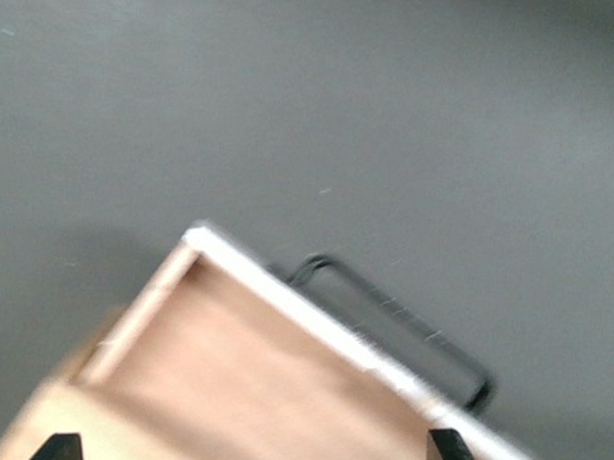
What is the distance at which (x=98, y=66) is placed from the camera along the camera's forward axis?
0.51m

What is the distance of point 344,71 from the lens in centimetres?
54.2

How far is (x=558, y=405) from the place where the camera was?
1.975 feet

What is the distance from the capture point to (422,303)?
57.3 centimetres

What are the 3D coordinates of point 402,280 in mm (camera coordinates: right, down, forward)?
(91, 48, 568)

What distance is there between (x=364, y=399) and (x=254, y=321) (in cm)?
10.3

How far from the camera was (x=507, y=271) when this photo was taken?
58.1 centimetres

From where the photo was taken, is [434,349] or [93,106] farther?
[434,349]

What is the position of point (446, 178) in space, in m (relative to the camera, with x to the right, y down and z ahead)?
(0.132, -0.049, 0.564)

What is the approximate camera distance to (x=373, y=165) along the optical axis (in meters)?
0.55

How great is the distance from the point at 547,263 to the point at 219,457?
36.5 centimetres

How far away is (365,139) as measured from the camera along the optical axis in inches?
21.68

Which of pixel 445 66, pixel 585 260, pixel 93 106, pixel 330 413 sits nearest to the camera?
pixel 330 413

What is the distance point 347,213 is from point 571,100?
0.793ft

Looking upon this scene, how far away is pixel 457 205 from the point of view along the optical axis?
567mm

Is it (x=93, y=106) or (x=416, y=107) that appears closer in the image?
(x=93, y=106)

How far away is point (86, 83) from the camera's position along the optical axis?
514 millimetres

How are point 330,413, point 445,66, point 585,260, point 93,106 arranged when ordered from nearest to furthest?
point 330,413
point 93,106
point 445,66
point 585,260

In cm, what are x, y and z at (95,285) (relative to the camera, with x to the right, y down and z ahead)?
(-19.2, 5.0, 53.2)

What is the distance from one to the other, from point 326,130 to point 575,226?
264 mm

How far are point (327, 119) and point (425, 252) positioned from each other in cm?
15.6

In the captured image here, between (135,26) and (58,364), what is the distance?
0.31 metres

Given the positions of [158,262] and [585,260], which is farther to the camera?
[585,260]
